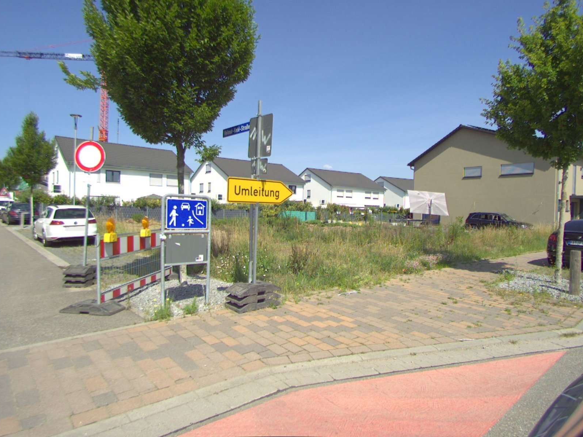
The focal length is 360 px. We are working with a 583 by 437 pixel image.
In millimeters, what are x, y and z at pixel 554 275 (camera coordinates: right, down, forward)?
(5788, 1206, 8132)

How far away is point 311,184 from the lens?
6610 cm

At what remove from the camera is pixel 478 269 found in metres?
9.30

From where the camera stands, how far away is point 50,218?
41.0 feet

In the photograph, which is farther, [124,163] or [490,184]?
[124,163]

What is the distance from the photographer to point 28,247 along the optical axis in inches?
477

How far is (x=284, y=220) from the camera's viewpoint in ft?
120

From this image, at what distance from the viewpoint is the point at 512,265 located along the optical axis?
10.4 meters

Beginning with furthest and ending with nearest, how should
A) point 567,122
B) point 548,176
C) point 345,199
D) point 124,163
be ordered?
point 345,199 > point 124,163 > point 548,176 > point 567,122

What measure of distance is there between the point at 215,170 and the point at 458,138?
3336cm

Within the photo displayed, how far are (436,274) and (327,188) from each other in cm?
5443

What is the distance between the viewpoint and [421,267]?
8990 mm

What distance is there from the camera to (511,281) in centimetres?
803

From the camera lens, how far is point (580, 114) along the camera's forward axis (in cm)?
752

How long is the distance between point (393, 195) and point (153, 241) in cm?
7376

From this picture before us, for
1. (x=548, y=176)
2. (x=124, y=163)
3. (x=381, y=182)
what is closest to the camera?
(x=548, y=176)

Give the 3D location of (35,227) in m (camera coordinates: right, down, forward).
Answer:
(-10.67, 0.38, 14.78)

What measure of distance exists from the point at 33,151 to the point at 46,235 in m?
11.5

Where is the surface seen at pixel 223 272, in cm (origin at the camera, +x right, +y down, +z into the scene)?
(-144, 111, 771)

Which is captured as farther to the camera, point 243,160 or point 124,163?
point 243,160

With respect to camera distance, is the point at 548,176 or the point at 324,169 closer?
the point at 548,176

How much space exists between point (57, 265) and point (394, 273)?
27.4ft

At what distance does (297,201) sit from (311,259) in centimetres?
4027
